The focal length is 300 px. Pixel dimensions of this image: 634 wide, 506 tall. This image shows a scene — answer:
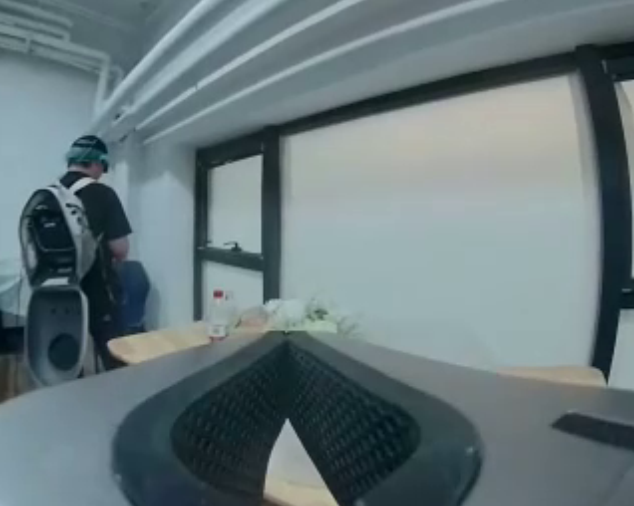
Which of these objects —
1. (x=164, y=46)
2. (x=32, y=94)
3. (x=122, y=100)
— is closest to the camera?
(x=164, y=46)

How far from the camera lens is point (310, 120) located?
62.46 inches

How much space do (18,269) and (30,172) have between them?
2.983ft

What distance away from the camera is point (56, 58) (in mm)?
1715

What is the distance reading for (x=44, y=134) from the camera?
76.32 inches

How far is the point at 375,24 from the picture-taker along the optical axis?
0.996m

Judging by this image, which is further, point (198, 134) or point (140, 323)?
point (140, 323)

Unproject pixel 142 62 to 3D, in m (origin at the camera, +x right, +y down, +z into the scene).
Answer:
(-0.907, -0.970, 1.202)

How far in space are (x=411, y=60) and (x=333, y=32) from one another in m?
0.381

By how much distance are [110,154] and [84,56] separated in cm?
100.1

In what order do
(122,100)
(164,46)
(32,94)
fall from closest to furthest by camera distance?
(164,46)
(122,100)
(32,94)

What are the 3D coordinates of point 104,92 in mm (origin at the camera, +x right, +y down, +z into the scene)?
(-1921, -1392, 2060)

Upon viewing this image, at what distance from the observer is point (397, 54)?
0.960 metres

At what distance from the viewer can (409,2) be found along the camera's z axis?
87.9cm

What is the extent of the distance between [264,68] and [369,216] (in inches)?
37.51

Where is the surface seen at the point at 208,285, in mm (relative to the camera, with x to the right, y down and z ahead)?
(-872, 288, 2381)

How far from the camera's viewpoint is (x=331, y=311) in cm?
59.8

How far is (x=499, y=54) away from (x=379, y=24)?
0.481 metres

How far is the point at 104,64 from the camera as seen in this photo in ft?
6.500

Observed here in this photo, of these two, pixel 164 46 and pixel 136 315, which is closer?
pixel 164 46

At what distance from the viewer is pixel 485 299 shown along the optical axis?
120.3cm

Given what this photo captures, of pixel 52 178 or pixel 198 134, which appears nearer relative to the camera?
pixel 198 134

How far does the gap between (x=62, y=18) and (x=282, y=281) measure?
2891 millimetres
